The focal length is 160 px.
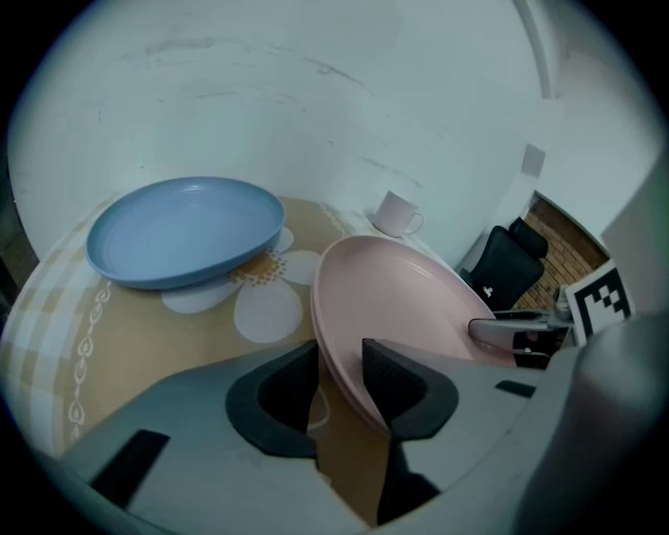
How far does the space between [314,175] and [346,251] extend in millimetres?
257

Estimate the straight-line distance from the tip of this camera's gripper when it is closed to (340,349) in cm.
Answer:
1.4

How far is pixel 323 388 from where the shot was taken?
0.09 meters

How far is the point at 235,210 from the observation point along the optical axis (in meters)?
0.20

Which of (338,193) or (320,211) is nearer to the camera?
(320,211)

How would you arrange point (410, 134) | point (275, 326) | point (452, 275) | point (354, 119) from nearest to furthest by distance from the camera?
point (275, 326) → point (452, 275) → point (354, 119) → point (410, 134)

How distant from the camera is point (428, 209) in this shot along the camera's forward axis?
535mm

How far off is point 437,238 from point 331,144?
668mm

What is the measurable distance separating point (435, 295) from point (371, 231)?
0.655 ft

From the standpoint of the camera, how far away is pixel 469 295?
17.1 centimetres

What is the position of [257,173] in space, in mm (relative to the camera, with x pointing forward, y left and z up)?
(271, 162, 184)

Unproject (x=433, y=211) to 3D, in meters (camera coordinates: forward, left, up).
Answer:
(0.556, -0.381, 0.214)

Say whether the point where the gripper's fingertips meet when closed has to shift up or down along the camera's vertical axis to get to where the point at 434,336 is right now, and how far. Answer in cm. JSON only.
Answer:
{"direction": "down", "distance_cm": 2.6}

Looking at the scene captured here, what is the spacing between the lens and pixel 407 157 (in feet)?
1.19

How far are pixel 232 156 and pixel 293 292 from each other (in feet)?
0.95

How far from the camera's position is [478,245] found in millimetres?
1002

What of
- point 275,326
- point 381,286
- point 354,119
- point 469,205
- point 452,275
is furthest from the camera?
point 469,205

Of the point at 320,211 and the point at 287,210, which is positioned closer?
the point at 287,210

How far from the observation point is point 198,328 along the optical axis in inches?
3.45

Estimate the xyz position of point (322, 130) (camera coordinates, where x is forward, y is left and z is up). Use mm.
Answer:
(260, 31, 273)

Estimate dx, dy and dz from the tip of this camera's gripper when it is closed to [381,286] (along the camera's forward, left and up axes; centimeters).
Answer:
(5.4, -3.8, 3.0)

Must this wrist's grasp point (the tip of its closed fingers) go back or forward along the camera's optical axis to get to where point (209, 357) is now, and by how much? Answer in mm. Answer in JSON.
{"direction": "back", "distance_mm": 32}

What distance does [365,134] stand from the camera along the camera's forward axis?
292 mm

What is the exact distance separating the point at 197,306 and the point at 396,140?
1.605 ft

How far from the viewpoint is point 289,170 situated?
29.3 cm

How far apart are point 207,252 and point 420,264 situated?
25.8 cm

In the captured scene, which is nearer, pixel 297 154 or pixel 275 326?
pixel 275 326
